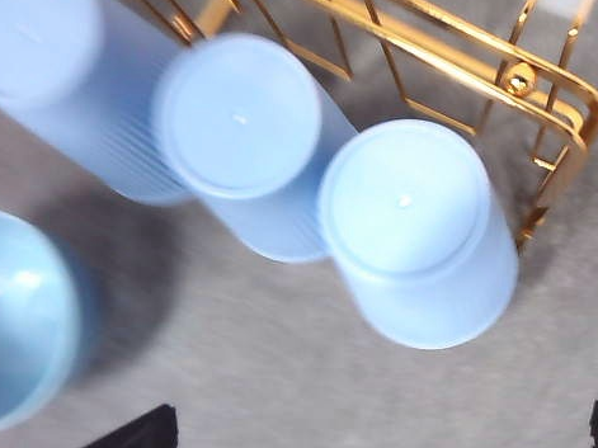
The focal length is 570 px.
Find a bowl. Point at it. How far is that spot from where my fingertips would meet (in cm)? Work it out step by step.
Where the fingertips would meet: pixel (389, 422), depth: about 12.3 cm
Bowl: pixel (13, 319), depth: about 35.6 cm
Forward = object depth - fingertip depth = 35.6 - 12.3 = 23.3 cm
Right of the fingertips: about -23.1 cm
Down from the fingertips: about -0.9 cm
Distance = sqrt(forward^2 + right^2 + down^2) = sqrt(23.3^2 + (-23.1)^2 + (-0.9)^2) = 32.8 cm
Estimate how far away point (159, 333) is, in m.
0.353
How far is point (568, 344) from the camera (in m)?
0.314
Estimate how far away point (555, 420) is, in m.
0.314
